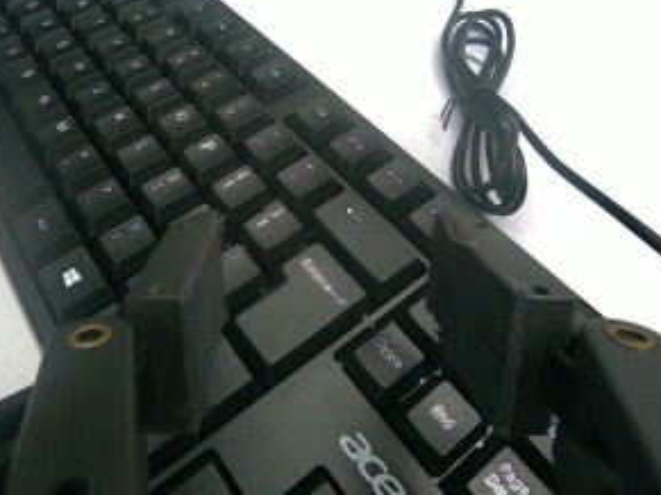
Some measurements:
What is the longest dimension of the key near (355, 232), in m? It's 0.03 m long.
